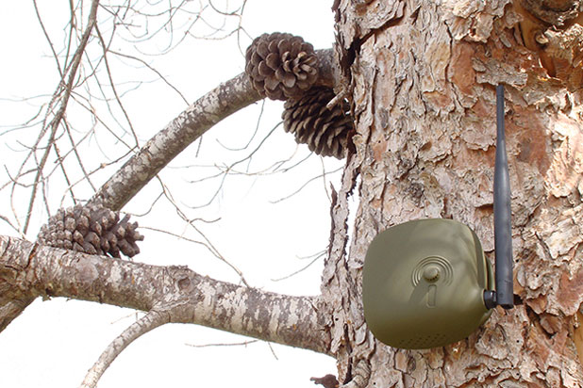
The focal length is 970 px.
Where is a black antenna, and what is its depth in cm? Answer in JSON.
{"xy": [502, 213], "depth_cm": 71.2}
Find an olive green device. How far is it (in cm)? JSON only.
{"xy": [440, 271], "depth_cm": 69.4}
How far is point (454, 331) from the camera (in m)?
0.690
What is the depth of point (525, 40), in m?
0.791
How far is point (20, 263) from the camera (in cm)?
100.2
